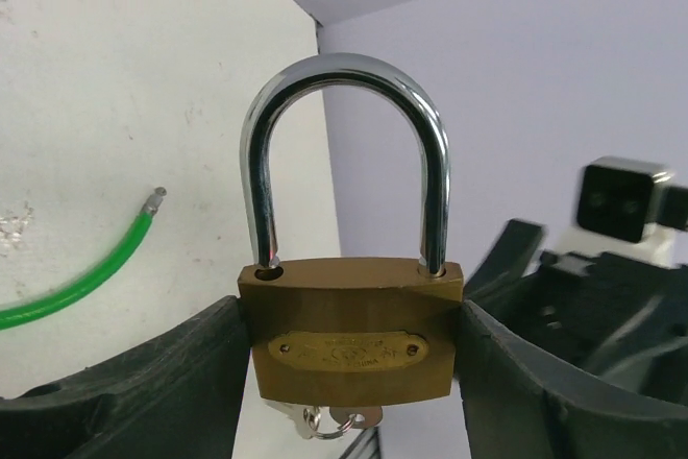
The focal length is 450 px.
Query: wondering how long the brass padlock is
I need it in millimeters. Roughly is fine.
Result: 98 millimetres.
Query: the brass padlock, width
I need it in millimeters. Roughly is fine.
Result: 54 millimetres.
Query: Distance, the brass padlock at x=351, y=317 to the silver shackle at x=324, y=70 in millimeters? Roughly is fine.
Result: 65 millimetres.
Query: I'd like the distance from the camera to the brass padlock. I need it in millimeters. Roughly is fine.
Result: 128 millimetres.
